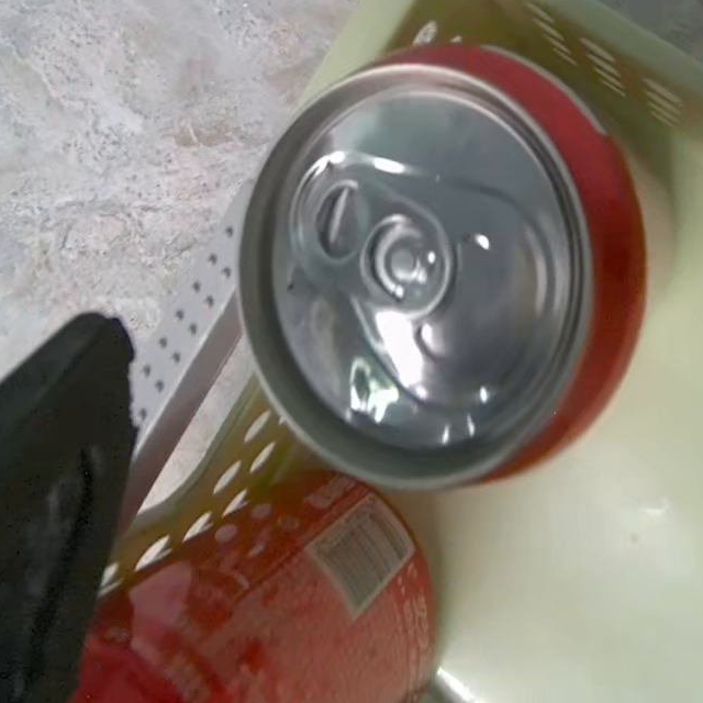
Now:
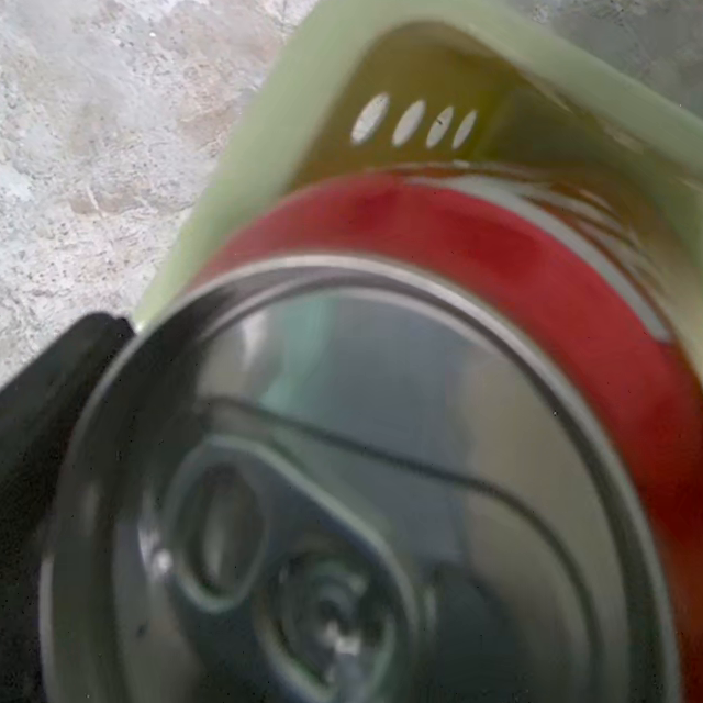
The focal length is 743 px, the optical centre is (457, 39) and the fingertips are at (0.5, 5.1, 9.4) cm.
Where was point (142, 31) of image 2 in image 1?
[237, 2]
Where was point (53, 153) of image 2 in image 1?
[162, 97]
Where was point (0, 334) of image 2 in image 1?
[114, 241]
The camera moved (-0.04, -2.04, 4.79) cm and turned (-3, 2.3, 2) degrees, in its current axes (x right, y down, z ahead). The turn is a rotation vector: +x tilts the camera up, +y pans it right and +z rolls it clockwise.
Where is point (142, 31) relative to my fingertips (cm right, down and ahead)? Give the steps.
Same point in image 1: (237, 2)
Lens distortion: small
Without the rotation = (237, 2) rotated by (3, -2.3, -2) degrees = (201, -29)
Parallax in y = -29 - 31 = -60 px
Pixels from centre = -29 - 39 = -68 px
Depth = (focal length × move down - pixels from centre × move ahead) / parallax = (743 × (-2.04) - (-68) × 4.79) / (-60) = (-1515.72 - (-325.72)) / (-60) = -1190 / (-60) = 19.8 cm
Right of the camera = (x - centre x) × depth / focal length = (142 - 457) × 19.8 / 743 = -8.4 cm
Down from the camera = (y - centre y) × depth / focal length = (31 - 39) × 19.8 / 743 = -0.2 cm
From the fingertips = (right, down, depth) - fingertips = (-8.4, -0.2, 19.8) - (0.5, 5.1, 9.4) = (-8.9, -5.3, 10.4) cm
If I closed now, would that point be between the fingertips? no
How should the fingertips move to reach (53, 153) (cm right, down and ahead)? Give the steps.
Same point in image 1: (162, 97)
Lens distortion: small
Without the rotation = (162, 97) rotated by (3, -2.3, -2) degrees = (129, 70)
Parallax in y = 70 - 153 = -83 px
Pixels from centre = 70 - 39 = 31 px
Depth = (focal length × move down - pixels from centre × move ahead) / parallax = (743 × (-2.04) - 31 × 4.79) / (-83) = (-1515.72 - 148.49) / (-83) = -1664.21 / (-83) = 20.1 cm
Right of the camera ≈ -11.0 cm
Down from the camera ≈ 2.9 cm
From the fingertips = (right, down, depth) - fingertips = (-11.0, 2.9, 20.1) - (0.5, 5.1, 9.4) = (-11.5, -2.2, 10.7) cm
If I closed now, would that point be between the fingertips? no
